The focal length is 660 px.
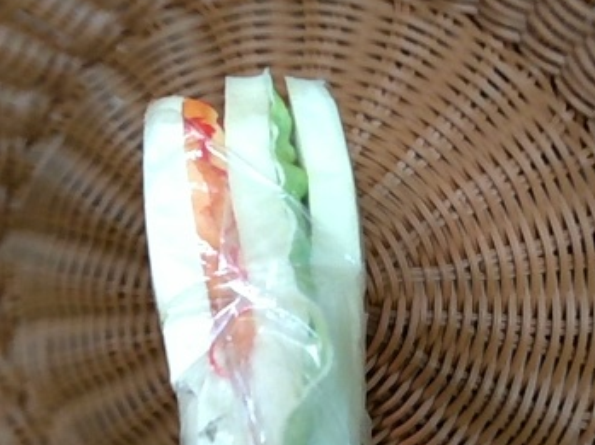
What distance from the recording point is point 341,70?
21.7 cm

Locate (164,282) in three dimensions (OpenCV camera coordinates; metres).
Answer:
(-0.030, 0.013, 0.153)

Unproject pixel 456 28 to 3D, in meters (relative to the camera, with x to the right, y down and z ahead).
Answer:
(0.053, -0.065, 0.216)

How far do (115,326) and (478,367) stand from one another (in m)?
0.127

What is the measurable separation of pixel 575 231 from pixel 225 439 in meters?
0.138

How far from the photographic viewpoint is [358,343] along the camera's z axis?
5.98 inches

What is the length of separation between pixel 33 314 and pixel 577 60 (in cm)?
20.6

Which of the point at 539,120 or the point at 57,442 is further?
the point at 57,442

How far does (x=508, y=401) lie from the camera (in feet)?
0.728

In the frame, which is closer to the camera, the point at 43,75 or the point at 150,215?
the point at 150,215

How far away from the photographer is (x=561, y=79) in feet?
0.688

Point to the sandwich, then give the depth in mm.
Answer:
(256,309), 145 mm

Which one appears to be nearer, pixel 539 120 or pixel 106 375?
pixel 539 120

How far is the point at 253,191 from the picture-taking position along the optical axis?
6.23 inches

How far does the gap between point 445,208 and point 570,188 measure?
42mm

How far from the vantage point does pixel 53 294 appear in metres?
0.242

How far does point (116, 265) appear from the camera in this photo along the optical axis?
23.7 centimetres

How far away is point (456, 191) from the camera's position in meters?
0.218
